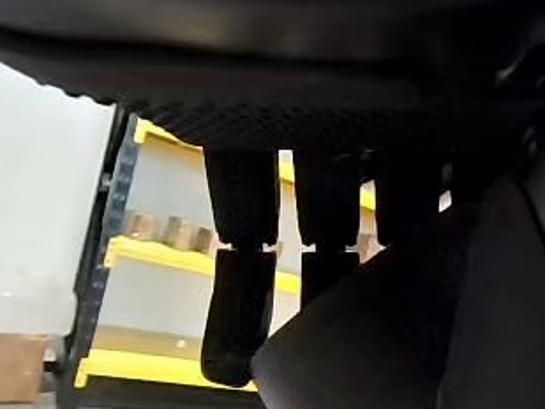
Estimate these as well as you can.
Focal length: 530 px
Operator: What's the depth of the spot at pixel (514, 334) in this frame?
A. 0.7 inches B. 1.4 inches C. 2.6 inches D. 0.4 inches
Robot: C. 2.6 inches
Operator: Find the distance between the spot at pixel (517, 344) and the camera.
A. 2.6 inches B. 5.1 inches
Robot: A. 2.6 inches
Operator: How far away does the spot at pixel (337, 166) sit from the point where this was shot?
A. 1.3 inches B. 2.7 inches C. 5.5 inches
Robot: C. 5.5 inches
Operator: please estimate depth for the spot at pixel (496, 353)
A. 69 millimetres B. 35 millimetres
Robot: A. 69 millimetres
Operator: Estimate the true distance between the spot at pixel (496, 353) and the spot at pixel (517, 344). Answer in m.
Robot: 0.004 metres
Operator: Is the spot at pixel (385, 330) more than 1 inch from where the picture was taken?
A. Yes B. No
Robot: A. Yes
